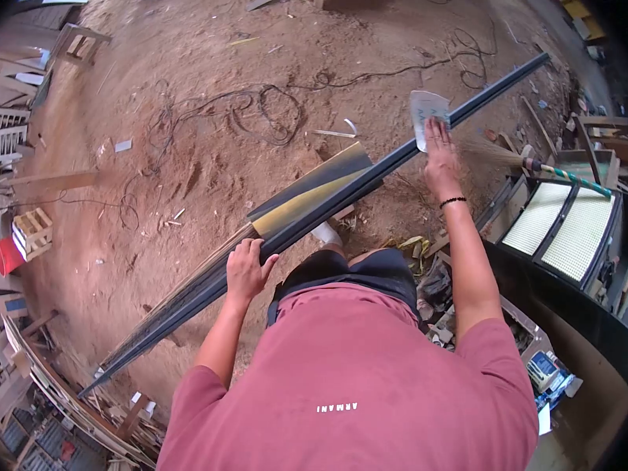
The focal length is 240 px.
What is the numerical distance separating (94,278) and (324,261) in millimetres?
2095

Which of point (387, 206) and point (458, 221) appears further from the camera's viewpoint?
point (387, 206)

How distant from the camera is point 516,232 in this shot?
0.929m

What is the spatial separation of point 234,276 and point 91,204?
67.57 inches

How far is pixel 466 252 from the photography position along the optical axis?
406 millimetres

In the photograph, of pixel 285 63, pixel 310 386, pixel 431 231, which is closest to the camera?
pixel 310 386

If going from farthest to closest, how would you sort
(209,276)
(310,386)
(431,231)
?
(431,231) → (209,276) → (310,386)

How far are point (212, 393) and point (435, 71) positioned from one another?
1.773 metres

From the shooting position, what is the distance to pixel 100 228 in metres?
1.320

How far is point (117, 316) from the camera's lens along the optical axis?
1.516 metres

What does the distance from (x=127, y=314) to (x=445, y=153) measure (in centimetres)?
229.8

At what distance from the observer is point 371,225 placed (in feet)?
4.599

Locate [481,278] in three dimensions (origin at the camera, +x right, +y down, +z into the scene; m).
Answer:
(0.316, 0.077, 0.367)

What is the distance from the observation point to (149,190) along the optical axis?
1.274 meters

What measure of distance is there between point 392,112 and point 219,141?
101.1 centimetres

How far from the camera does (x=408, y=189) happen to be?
1346 millimetres

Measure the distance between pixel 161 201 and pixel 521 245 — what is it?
2058mm

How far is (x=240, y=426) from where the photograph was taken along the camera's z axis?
0.178 metres

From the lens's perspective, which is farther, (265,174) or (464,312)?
(265,174)

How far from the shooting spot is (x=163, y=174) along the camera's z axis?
1253 millimetres

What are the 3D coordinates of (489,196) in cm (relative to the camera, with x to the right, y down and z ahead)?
(121.7, -27.5, 132.8)

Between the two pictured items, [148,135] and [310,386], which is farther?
[148,135]

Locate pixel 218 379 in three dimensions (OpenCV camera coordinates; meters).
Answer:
(-0.169, 0.262, 0.357)
